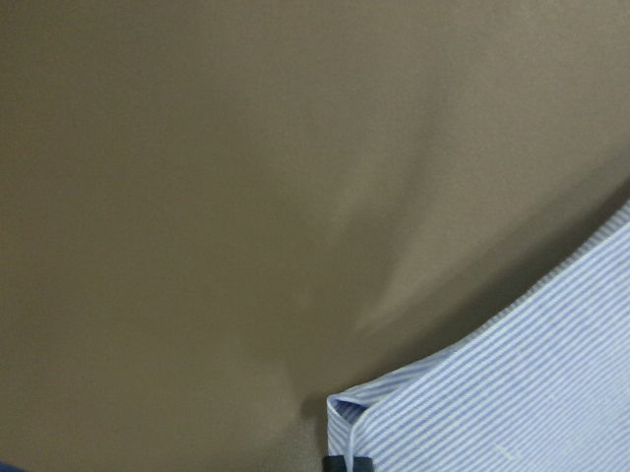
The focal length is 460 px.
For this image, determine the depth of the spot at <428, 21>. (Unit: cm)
15.1 centimeters.
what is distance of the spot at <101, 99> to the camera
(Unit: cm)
14.4 centimeters.
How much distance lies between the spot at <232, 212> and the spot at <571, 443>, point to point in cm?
15.7 centimeters.
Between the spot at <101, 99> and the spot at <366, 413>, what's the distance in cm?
13.5 centimeters.
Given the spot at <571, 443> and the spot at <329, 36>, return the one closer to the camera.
The spot at <329, 36>.
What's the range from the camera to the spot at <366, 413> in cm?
15.7 centimeters.
